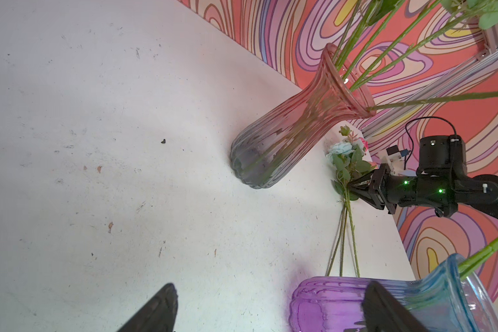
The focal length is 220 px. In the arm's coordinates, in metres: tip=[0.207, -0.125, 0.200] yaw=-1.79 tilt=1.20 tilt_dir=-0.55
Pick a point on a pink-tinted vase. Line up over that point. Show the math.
Pink-tinted vase: at (286, 139)
Where the gripper would land: (140, 321)
Error right in the image: about 0.098 m
Error up in the image: about 0.200 m
Image right, in the arm's axes = (cos(yaw), sin(yaw)) = (cos(-1.79), sin(-1.79)) = (-0.217, -0.976)
Image up, in the arm's axes = (-sin(yaw), cos(yaw)) = (0.976, -0.217)
Move = error right * image right + error up * image up = 0.098 * (-0.217, -0.976) + 0.200 * (0.976, -0.217) = (0.174, -0.139) m
New position = tip + move = (0.207, -0.125) + (0.174, -0.139) = (0.381, -0.264) m
Length of the move = sqrt(0.174^2 + (-0.139)^2) = 0.223 m
Lined up before moving (within 0.02 m)? 0.223 >= 0.02, so no
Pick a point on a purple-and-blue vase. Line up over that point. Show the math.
Purple-and-blue vase: at (326, 318)
Where the gripper would land: (140, 321)
Error right in the image: about 0.195 m
Error up in the image: about 0.004 m
Image right, in the arm's axes = (cos(yaw), sin(yaw)) = (cos(-1.79), sin(-1.79)) = (-0.217, -0.976)
Image up, in the arm's axes = (-sin(yaw), cos(yaw)) = (0.976, -0.217)
Move = error right * image right + error up * image up = 0.195 * (-0.217, -0.976) + 0.004 * (0.976, -0.217) = (-0.038, -0.191) m
New position = tip + move = (0.207, -0.125) + (-0.038, -0.191) = (0.169, -0.316) m
Length of the move = sqrt((-0.038)^2 + (-0.191)^2) = 0.195 m
Lined up before moving (within 0.02 m)? 0.195 >= 0.02, so no
